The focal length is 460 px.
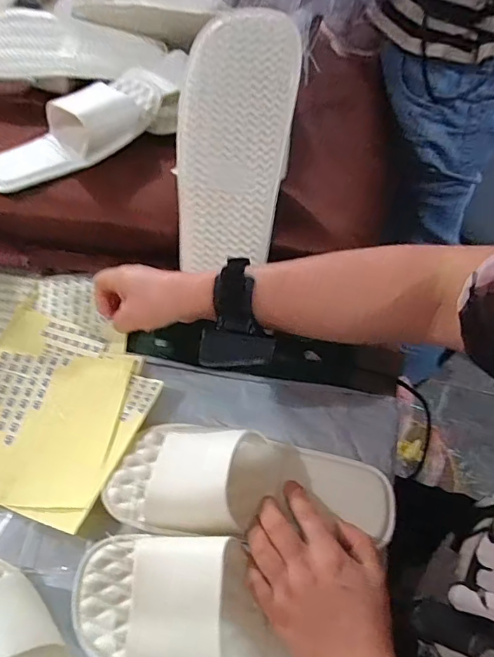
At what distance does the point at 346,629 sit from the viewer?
310 millimetres

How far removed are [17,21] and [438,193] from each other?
639 mm

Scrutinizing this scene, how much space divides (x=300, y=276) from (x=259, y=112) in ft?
0.582

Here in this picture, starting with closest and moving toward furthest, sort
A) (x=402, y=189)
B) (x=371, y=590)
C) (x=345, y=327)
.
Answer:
(x=371, y=590) < (x=345, y=327) < (x=402, y=189)

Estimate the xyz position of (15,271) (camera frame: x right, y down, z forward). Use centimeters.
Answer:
(-29.8, -7.1, 59.7)

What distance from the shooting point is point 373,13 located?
0.659 m

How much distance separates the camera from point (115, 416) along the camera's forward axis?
0.462 m

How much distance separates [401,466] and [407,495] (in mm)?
346

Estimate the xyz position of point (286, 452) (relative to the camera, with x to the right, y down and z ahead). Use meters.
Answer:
(0.038, 0.120, 0.436)

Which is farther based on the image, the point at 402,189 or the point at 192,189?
the point at 402,189

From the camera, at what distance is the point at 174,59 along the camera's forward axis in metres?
0.646

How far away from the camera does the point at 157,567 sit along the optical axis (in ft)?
1.110

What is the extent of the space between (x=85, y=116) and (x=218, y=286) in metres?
0.279

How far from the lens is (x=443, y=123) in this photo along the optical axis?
25.75 inches

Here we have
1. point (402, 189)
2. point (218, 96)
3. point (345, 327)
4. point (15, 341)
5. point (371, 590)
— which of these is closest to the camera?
point (371, 590)

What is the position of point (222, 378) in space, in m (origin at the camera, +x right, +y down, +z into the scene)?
(-0.027, 0.056, 0.498)

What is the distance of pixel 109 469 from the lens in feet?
1.366

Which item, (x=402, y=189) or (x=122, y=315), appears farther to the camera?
(x=402, y=189)

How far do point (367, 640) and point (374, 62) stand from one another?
2.271 feet

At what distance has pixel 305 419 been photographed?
46.9 centimetres

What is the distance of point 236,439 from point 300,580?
0.414 ft

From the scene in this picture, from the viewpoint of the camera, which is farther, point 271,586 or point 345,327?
point 345,327

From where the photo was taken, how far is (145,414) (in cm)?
45.8
